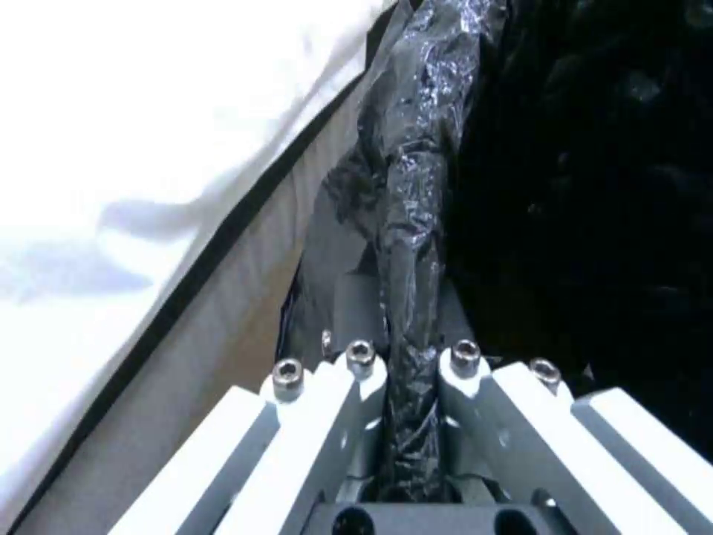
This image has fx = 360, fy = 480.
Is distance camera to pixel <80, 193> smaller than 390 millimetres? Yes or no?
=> Yes
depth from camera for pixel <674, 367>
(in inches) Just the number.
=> 7.9
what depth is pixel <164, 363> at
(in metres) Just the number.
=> 0.391
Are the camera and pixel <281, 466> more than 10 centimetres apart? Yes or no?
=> No
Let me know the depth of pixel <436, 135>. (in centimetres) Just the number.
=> 11.2
